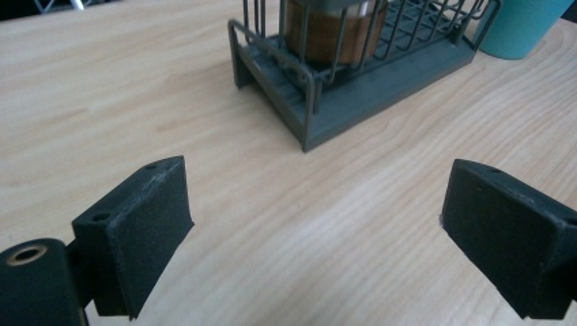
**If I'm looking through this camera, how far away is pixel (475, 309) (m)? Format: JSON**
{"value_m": 0.147}

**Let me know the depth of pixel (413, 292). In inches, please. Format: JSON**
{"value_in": 5.9}

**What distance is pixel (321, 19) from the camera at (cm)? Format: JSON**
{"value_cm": 17.3}

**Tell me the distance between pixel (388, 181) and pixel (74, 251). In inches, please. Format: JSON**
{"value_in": 6.9}

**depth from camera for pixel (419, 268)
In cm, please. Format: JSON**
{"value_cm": 15.9}

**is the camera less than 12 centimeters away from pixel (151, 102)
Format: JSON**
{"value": false}

